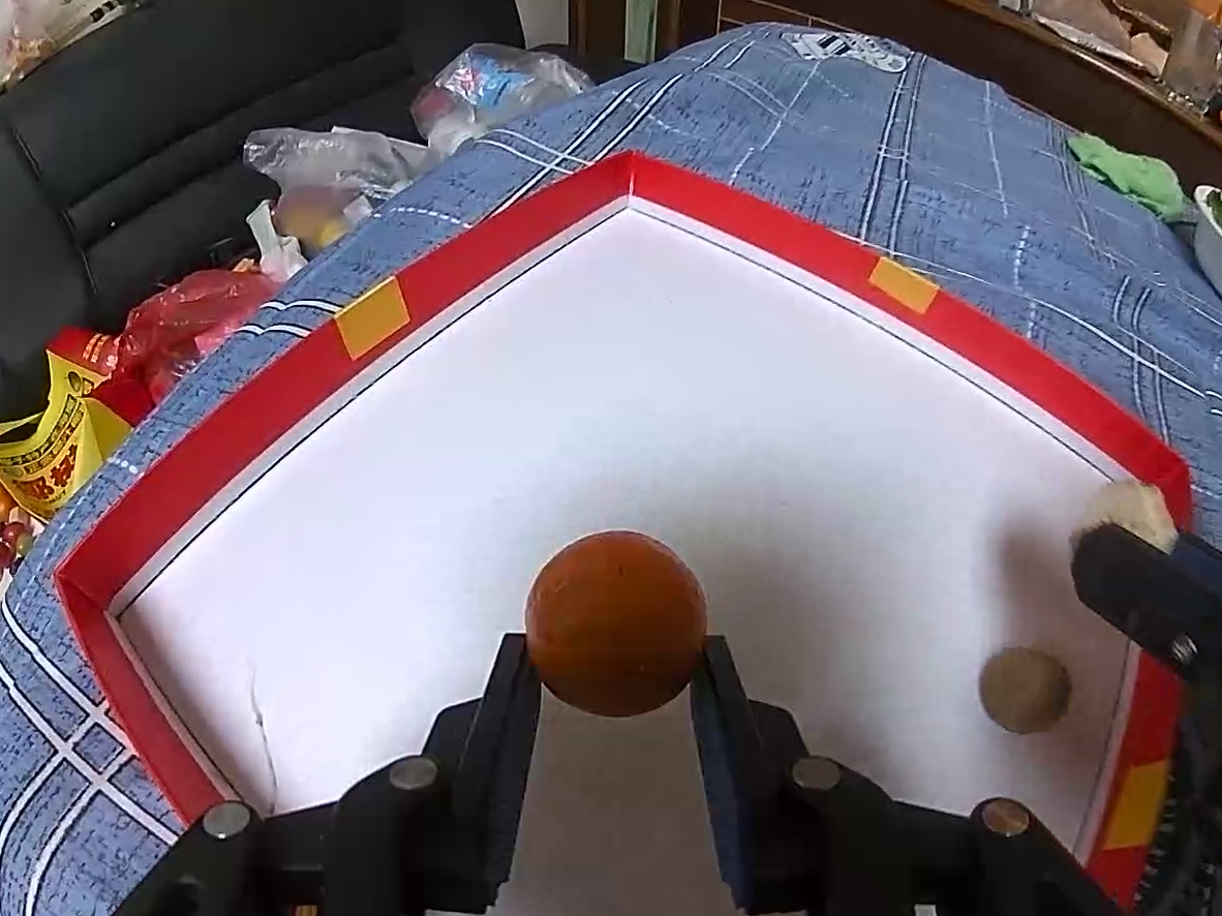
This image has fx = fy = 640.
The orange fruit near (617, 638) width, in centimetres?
Roughly 3 cm

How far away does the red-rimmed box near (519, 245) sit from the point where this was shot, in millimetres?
Roughly 216 mm

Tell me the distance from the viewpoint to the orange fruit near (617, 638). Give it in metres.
Roughly 0.10 m

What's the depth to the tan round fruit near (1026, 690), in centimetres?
Roughly 13 cm

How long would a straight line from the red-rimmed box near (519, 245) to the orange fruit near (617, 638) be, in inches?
Roughly 6 in

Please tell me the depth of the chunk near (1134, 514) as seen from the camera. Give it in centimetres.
Roughly 10 cm

